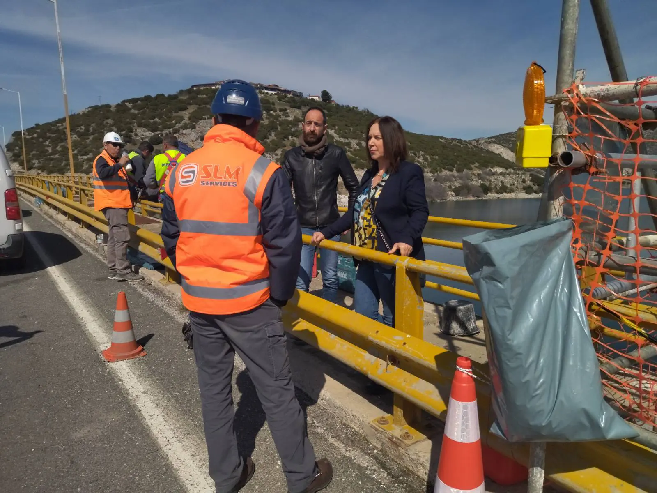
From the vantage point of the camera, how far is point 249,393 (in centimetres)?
379

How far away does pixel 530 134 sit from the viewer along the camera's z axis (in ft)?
6.48

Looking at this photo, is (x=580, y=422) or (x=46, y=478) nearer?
(x=580, y=422)

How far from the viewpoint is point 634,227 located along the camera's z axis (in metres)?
2.20

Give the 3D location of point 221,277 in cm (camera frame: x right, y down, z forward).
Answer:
(-53, 15, 242)

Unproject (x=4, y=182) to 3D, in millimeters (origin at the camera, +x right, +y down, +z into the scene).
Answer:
(-5114, -1015, 7648)

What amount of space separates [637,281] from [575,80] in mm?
894

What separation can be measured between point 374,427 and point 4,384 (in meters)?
3.14

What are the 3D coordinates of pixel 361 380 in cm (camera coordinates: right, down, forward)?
(26, 107, 387)

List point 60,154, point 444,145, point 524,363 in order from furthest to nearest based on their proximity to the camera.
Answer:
point 444,145 → point 60,154 → point 524,363

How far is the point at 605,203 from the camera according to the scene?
84.9 inches

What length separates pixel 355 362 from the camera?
315cm

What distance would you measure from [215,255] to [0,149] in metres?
7.23

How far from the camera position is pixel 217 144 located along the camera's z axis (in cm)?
241

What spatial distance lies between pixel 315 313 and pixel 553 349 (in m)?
2.05

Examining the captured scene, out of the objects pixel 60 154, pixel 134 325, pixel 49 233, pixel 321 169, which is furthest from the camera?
pixel 60 154

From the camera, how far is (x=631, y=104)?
214cm

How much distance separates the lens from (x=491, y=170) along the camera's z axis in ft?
98.7

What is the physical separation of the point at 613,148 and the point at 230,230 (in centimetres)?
182

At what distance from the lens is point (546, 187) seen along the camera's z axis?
2135mm

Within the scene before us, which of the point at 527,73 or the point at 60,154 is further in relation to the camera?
the point at 60,154

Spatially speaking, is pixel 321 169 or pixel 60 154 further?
pixel 60 154

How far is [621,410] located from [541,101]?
1.45m
